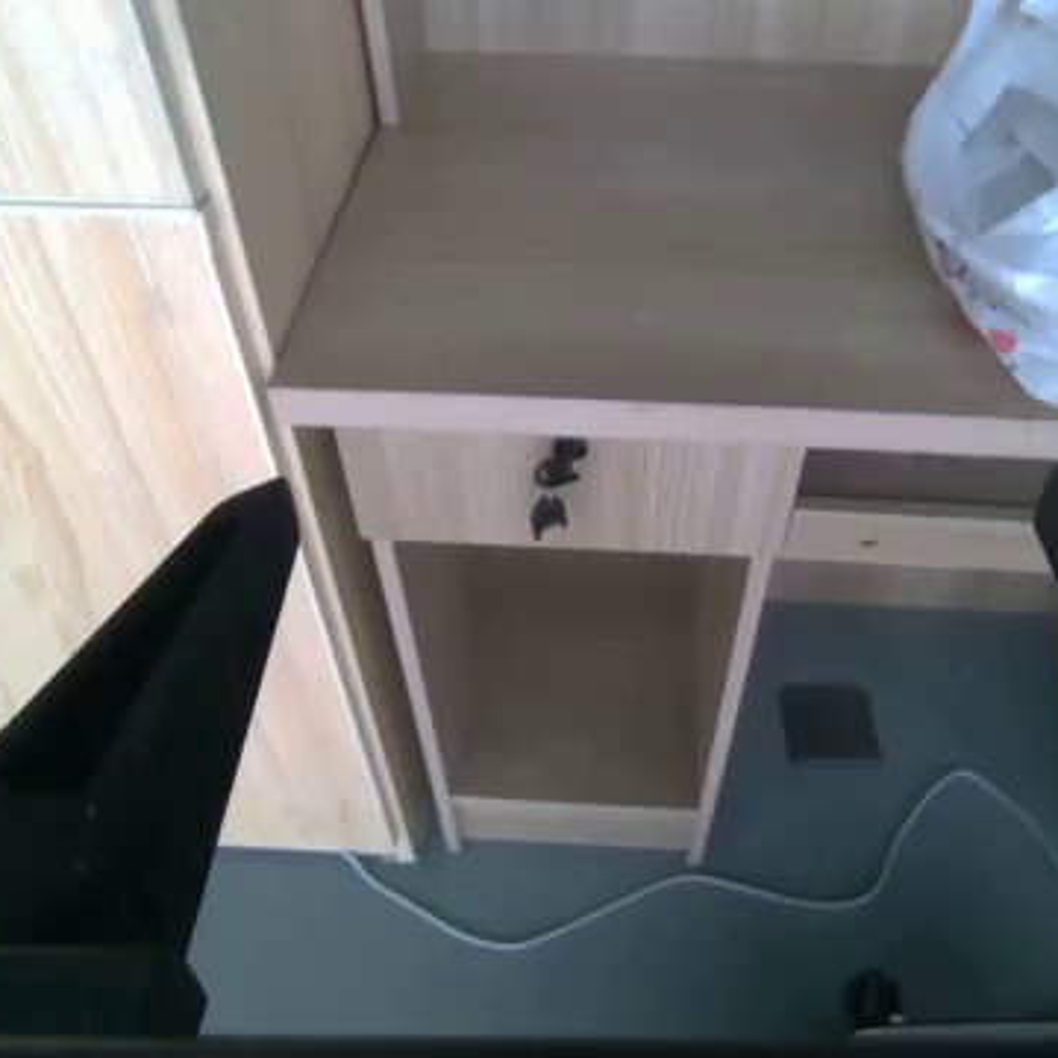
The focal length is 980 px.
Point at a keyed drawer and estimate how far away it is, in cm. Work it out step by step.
Location: (603, 495)
Edges: (351, 483), (789, 502)
Span in the image = sqrt((789 - 351)^2 + (502 - 483)^2) = 438 px
Actual span ≈ 27.2 cm
Depth = focal length * actual span / span in the image = 980 * 27.2 / 438 = 60.9 cm
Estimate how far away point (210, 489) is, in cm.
59.9
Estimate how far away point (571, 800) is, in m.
0.95
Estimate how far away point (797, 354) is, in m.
0.57
